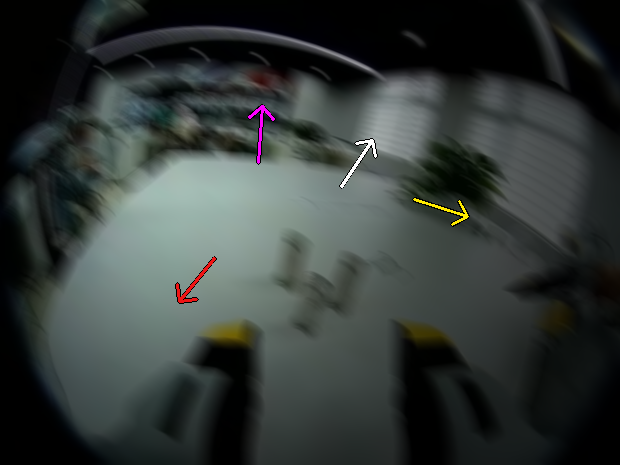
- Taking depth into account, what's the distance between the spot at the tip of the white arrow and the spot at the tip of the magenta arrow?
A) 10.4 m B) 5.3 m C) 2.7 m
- C)
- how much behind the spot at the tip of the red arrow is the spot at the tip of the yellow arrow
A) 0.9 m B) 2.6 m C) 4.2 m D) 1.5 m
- A)
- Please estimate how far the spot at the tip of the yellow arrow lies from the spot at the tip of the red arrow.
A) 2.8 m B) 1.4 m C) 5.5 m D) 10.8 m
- B)
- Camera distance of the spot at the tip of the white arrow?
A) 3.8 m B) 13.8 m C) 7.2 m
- A)
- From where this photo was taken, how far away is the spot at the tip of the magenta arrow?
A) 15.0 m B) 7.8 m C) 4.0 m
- C)
